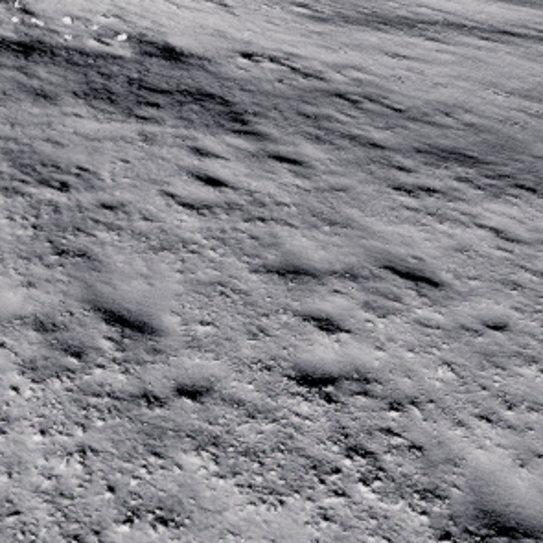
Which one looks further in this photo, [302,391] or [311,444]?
[302,391]

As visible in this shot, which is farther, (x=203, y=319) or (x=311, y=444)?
(x=203, y=319)

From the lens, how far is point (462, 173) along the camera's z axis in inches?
481

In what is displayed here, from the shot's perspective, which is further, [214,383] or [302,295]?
[302,295]

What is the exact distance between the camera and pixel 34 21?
18.5 m

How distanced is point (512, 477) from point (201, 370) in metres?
3.23

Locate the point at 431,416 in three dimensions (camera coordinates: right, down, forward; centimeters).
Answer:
(167, 150, 617)

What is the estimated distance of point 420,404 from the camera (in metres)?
6.31

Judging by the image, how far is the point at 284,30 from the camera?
22.7m

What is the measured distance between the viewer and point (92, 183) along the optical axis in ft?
31.7

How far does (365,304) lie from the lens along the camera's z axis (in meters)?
7.74

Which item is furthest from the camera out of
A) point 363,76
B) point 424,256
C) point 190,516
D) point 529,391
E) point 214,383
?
point 363,76

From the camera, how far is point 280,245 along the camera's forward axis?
875 cm

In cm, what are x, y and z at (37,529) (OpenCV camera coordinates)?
(-180, 198, 460)

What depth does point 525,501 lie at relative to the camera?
543 cm

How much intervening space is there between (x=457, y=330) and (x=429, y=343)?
0.54 metres

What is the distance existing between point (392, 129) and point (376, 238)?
5710mm

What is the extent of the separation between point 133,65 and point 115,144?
5.78 m

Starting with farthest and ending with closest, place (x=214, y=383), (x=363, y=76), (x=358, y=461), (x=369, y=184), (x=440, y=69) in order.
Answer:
(x=440, y=69), (x=363, y=76), (x=369, y=184), (x=214, y=383), (x=358, y=461)

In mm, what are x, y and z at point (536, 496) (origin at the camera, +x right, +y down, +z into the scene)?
(2449, 2064, 5495)

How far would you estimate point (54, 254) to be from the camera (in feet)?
25.5

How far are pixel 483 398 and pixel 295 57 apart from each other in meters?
15.2

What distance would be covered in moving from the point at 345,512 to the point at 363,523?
0.17 m
